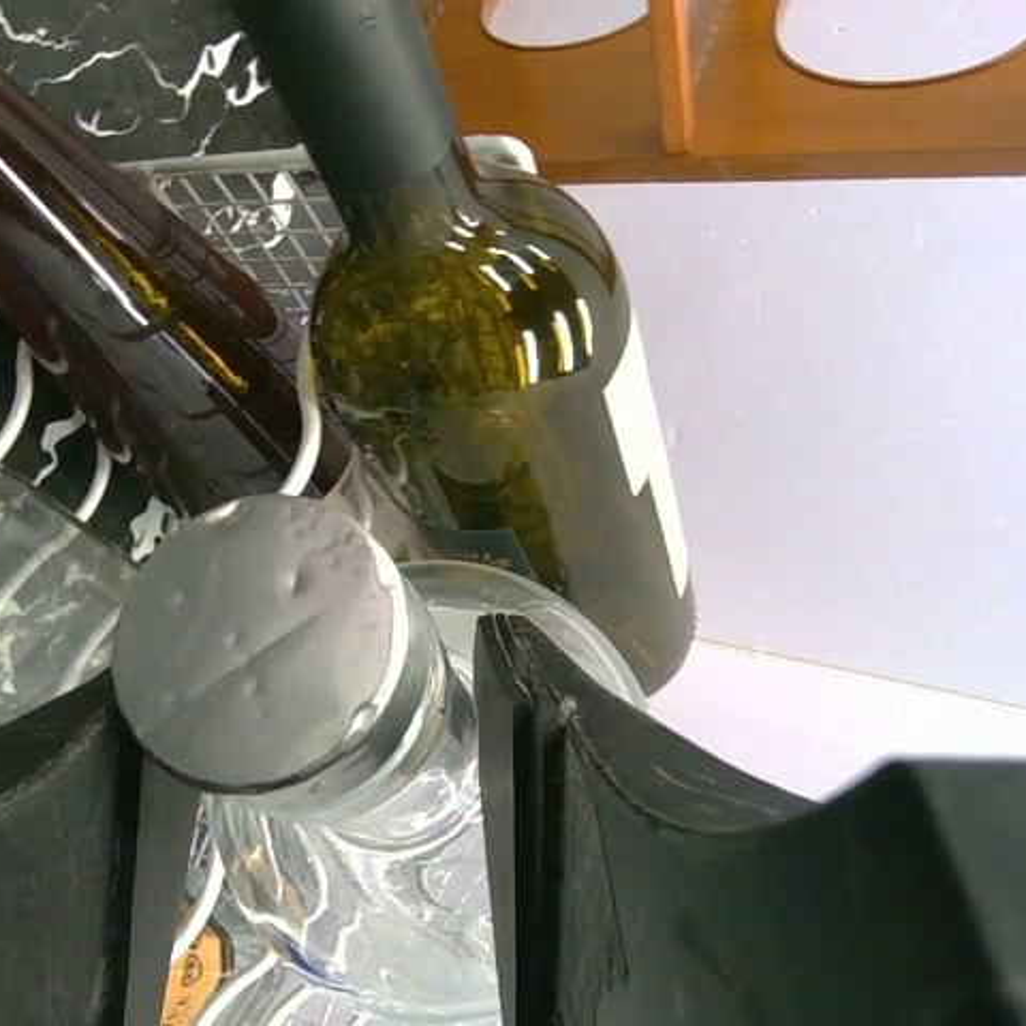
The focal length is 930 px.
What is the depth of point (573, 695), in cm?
10.4
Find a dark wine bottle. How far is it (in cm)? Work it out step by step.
Location: (477, 353)
Edges: (319, 373), (630, 304)
Span in the image = √((630 - 319)² + (373 - 304)²) = 319 px
Actual span ≈ 7.0 cm
Distance = focal length · actual span / span in the image = 930 · 7.0 / 319 = 20.4 cm
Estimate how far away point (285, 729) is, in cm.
9.3
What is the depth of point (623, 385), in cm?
20.7
